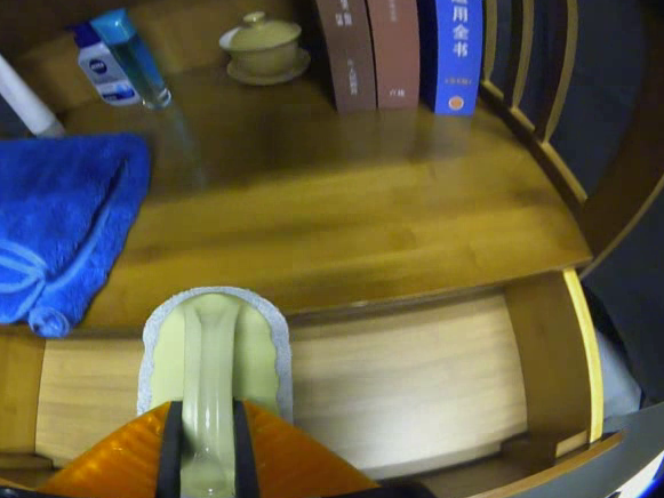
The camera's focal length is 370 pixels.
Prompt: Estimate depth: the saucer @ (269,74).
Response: around 13.1 inches

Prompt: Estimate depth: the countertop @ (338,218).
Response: around 10.1 inches

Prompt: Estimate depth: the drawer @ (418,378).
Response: around 12.1 inches

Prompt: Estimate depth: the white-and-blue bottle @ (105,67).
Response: around 11.9 inches

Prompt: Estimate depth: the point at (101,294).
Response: around 9.0 inches

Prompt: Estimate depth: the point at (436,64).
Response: around 10.1 inches

